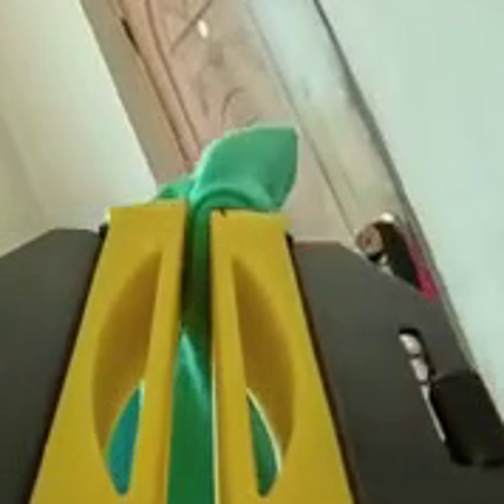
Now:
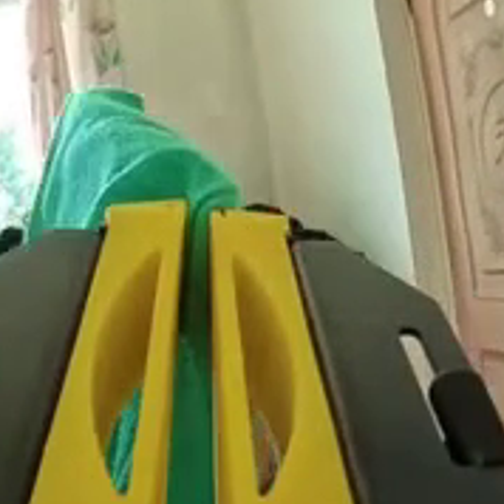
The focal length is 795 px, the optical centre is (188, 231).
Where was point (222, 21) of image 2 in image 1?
out of view
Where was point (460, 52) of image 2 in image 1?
[188, 77]
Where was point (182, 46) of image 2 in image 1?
out of view
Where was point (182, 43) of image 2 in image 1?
out of view
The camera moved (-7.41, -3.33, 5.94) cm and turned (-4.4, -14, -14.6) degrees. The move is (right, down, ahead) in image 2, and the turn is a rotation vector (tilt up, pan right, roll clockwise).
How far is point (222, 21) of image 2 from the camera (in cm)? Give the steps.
In image 1: out of view, so can't triangulate
Estimated depth ≈ 318.1 cm
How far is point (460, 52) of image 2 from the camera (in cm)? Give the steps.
In image 1: (188, 77)
Lens distortion: too large to triangulate
Estimated depth ≈ 194.7 cm
